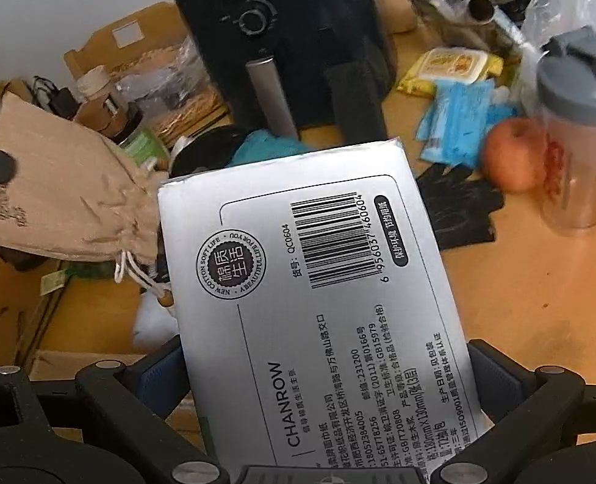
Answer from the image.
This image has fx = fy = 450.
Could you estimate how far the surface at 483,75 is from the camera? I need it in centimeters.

52.6

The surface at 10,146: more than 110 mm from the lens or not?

yes

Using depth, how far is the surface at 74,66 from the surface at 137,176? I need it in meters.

0.912

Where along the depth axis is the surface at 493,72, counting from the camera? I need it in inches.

21.3

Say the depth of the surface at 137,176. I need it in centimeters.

29.2

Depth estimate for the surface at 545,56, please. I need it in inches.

12.2

